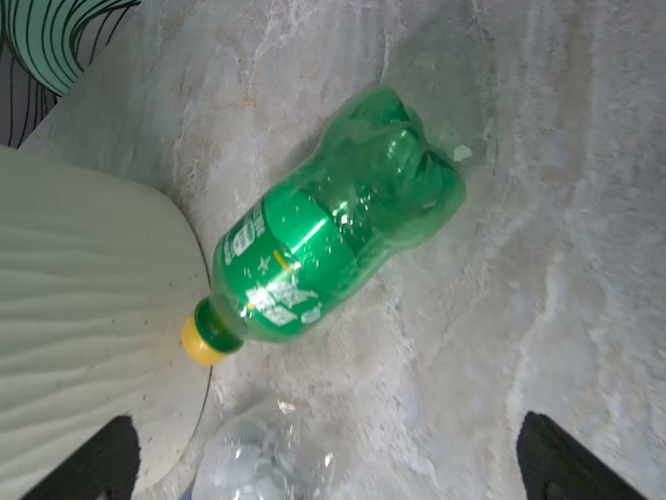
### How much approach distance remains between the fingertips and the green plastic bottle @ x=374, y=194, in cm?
6.9 cm

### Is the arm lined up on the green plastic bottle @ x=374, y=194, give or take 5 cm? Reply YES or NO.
YES

